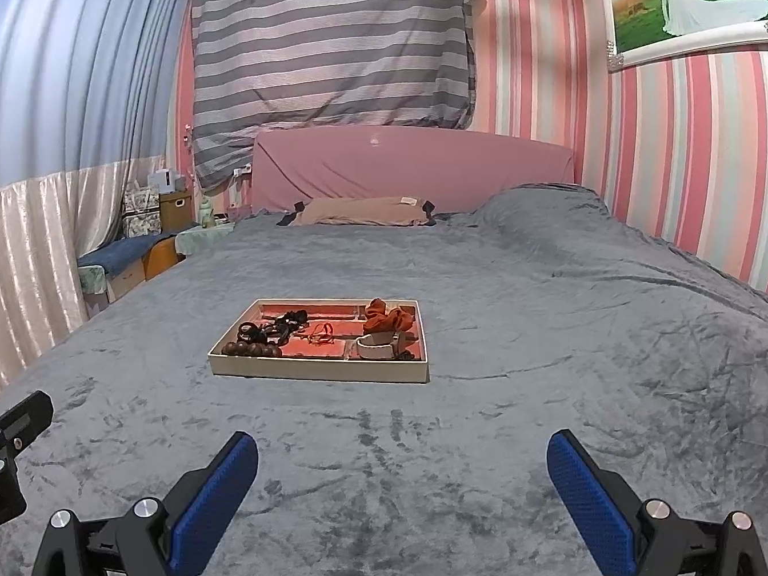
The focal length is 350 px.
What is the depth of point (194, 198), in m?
2.02
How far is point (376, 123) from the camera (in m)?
1.85
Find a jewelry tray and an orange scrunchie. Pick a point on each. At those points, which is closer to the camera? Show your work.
Jewelry tray: pixel (330, 362), depth ≈ 48.5 cm
Orange scrunchie: pixel (378, 321), depth ≈ 56.7 cm
Comparison: 48.5 < 56.7
Answer: jewelry tray
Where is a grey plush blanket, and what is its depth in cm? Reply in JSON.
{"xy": [403, 561], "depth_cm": 25.7}
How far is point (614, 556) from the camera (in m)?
0.06
